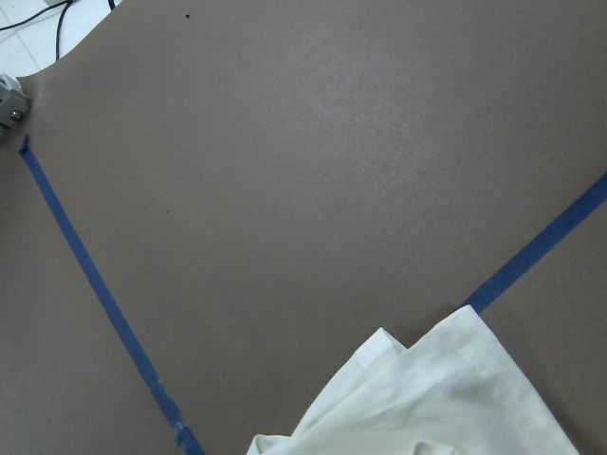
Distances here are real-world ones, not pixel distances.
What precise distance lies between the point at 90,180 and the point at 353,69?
8.86 inches

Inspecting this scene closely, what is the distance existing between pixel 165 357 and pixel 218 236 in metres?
0.087

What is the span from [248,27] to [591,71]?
242mm

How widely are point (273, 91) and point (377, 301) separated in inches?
6.76

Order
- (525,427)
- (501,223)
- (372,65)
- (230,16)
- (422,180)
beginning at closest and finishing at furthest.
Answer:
1. (525,427)
2. (501,223)
3. (422,180)
4. (372,65)
5. (230,16)

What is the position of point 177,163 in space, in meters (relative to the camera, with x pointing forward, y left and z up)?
(0.332, 0.096, 0.047)

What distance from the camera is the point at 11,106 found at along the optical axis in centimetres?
38.3

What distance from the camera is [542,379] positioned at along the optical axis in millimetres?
217

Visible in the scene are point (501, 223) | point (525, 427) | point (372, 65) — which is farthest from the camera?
point (372, 65)

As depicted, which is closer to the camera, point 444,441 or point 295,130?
point 444,441

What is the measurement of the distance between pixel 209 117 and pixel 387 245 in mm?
171

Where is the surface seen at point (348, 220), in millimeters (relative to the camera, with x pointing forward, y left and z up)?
(275, -27, 4)

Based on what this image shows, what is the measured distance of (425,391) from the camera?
0.216m

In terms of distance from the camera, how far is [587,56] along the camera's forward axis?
25.7cm

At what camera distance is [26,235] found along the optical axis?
14.19 inches

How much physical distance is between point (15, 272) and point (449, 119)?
34.8cm

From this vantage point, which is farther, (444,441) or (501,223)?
(501,223)

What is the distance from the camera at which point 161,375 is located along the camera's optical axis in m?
0.284

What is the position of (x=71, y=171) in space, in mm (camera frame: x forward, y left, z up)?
(365, 194, 46)

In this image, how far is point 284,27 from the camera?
1.107ft

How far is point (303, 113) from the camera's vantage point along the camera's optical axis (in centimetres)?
30.9

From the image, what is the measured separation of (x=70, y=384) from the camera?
0.998 feet

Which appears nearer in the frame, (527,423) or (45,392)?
(527,423)
